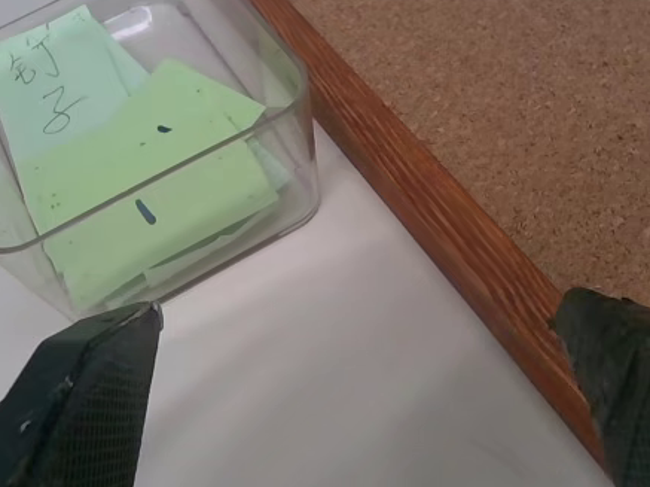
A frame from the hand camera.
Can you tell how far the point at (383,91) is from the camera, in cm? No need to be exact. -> 22cm.
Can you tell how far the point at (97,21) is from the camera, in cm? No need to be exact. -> 26cm.
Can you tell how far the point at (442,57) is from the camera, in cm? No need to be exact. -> 22cm.
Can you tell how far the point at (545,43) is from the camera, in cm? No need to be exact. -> 21cm.
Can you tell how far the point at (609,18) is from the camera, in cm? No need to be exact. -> 22cm.
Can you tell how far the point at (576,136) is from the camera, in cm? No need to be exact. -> 19cm.
